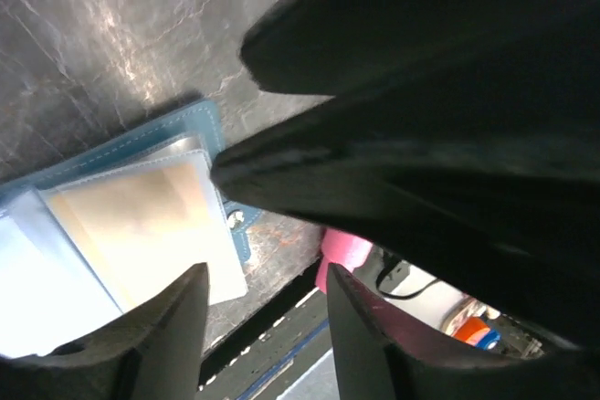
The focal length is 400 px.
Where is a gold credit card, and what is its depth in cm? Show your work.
Position in the image: (140, 219)
Endpoints: (85, 258), (223, 222)
Span in the image = sqrt((223 - 85)^2 + (258 - 222)^2) = 143 px
Physical span ≈ 6.0 cm
Depth = focal length * physical span / span in the image = 400 * 6.0 / 143 = 16.8 cm
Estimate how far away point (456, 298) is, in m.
0.609
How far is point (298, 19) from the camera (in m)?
0.071
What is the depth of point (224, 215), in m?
0.166
